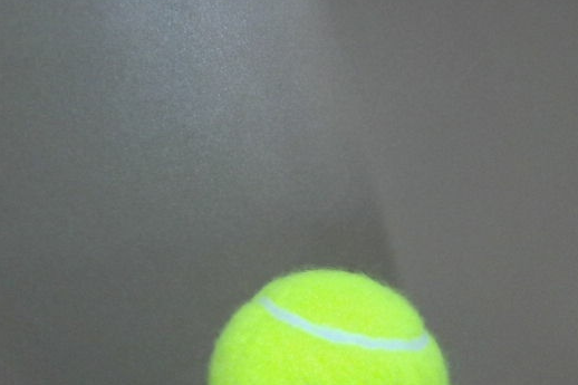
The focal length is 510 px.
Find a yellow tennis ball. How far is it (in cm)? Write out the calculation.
Position in the image: (328, 342)
Opposite edges: (218, 341), (434, 341)
Apparent size = 434 - 218 = 216 px
Real size ≈ 5.9 cm
Distance from the camera = focal length × real size / apparent size = 510 × 5.9 / 216 = 13.9 cm
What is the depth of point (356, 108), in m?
0.21
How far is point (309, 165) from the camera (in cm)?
20.1
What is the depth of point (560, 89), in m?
0.23
